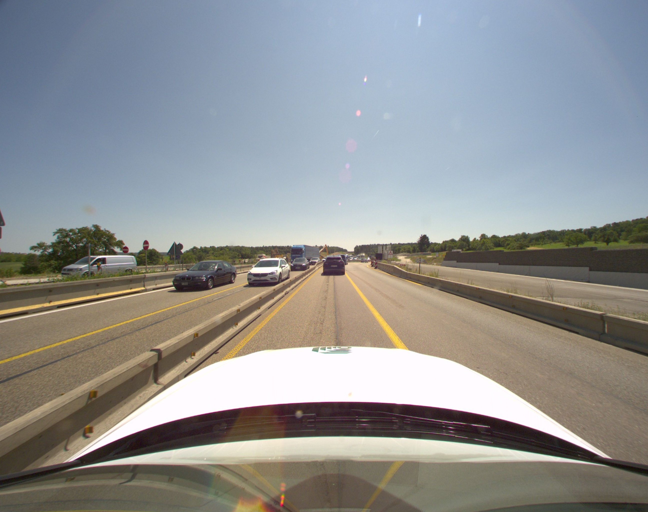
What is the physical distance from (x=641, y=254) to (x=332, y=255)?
1576 inches

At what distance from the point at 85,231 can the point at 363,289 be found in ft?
236

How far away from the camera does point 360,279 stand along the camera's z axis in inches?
616

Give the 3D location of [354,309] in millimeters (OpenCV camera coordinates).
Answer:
(722, 1522, 6853)

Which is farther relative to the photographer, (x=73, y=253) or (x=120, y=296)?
(x=73, y=253)

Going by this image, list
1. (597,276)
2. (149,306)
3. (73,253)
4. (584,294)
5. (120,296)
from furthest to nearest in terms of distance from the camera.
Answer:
(73,253) > (597,276) > (584,294) > (120,296) > (149,306)

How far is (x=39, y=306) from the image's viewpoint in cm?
732

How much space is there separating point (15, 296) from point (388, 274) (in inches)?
793

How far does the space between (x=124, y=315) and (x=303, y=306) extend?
4971mm

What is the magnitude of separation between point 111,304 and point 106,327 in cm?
375

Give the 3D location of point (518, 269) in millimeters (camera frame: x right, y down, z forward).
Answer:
(39560, 3084, 50528)

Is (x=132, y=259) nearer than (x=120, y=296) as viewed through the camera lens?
No

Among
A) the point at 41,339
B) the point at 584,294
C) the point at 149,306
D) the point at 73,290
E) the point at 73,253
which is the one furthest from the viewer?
the point at 73,253

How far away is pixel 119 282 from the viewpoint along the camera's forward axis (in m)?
10.2

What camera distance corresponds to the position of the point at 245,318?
538cm

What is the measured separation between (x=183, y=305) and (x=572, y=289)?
112 ft

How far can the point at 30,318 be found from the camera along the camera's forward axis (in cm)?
650

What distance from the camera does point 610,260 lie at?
33727 millimetres

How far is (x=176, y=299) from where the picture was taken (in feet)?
30.3

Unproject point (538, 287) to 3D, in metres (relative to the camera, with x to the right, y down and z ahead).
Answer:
(22.11, 3.42, 25.52)

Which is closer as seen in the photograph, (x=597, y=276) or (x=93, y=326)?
(x=93, y=326)

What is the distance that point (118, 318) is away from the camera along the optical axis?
6.34 m

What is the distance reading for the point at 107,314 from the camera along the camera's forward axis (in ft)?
22.9
